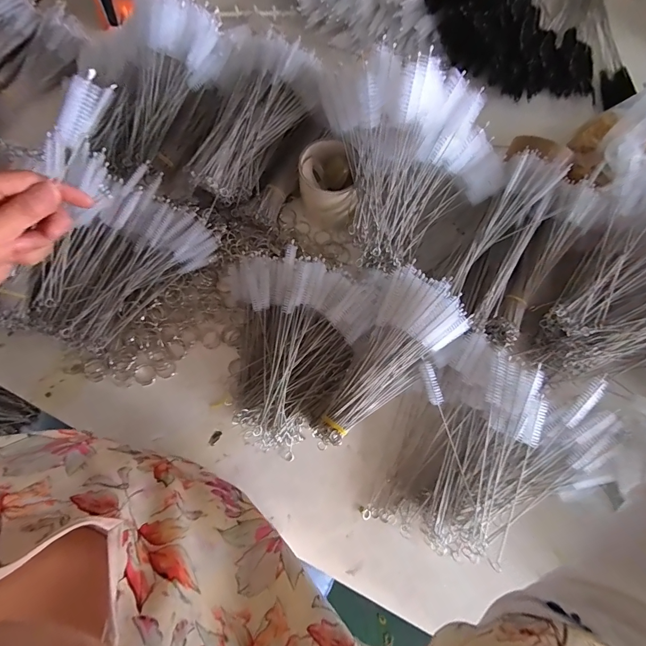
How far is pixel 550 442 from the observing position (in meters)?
0.379

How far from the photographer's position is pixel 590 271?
418mm

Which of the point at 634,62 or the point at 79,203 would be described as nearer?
the point at 79,203

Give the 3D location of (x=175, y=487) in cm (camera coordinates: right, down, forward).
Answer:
(-11.5, 12.9, 27.4)

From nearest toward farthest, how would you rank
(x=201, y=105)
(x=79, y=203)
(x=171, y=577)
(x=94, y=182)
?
(x=171, y=577), (x=79, y=203), (x=94, y=182), (x=201, y=105)

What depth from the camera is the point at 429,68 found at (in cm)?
36.2

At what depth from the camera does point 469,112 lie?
0.402 meters

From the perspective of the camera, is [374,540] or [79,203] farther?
[374,540]

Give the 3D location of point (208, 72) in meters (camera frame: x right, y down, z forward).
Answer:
(-0.147, -0.322, 0.460)

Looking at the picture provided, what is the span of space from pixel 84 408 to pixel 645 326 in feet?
2.185

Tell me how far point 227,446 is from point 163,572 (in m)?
0.216

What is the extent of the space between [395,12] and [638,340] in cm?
58.6

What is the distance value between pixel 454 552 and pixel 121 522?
0.352 m

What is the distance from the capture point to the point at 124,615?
0.175 metres

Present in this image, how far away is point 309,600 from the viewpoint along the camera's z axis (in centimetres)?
20.9

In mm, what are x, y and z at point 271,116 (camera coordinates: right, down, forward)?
(-65, -260, 450)

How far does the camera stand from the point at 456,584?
373 mm

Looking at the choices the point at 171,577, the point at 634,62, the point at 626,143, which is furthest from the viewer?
the point at 634,62

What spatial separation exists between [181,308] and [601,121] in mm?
610

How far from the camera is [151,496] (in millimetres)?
263

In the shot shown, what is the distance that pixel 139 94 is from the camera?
479mm

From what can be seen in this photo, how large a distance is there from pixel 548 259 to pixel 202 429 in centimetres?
47.0

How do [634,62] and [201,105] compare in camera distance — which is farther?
[634,62]
